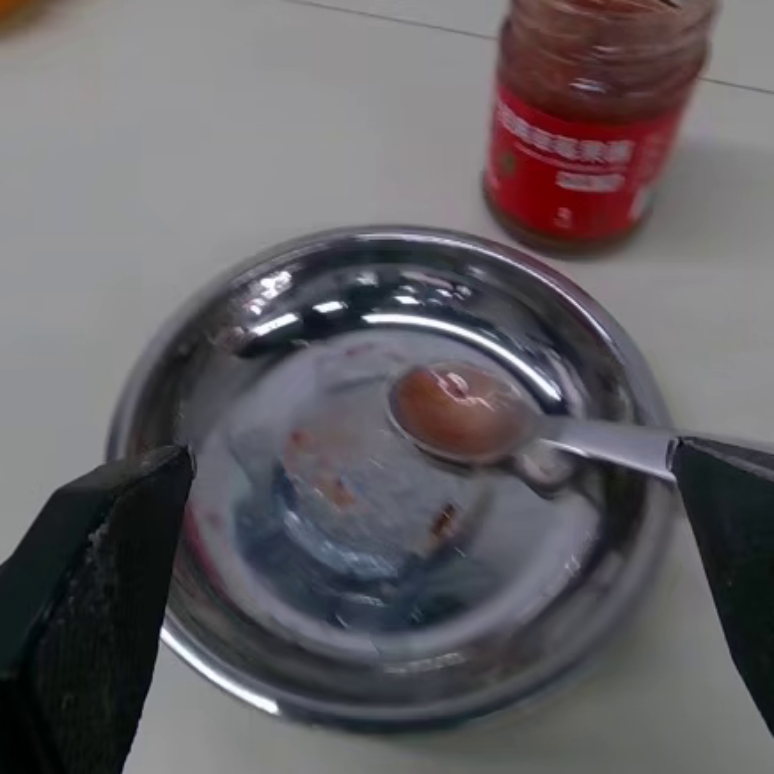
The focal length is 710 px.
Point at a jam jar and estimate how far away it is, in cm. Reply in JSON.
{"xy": [604, 50], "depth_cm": 18.3}
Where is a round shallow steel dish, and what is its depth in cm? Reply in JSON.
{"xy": [366, 584], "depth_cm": 17.8}
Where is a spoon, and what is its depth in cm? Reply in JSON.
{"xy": [458, 410], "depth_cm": 19.9}
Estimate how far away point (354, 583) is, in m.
0.178
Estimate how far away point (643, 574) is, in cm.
16.4
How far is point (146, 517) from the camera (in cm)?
8.2
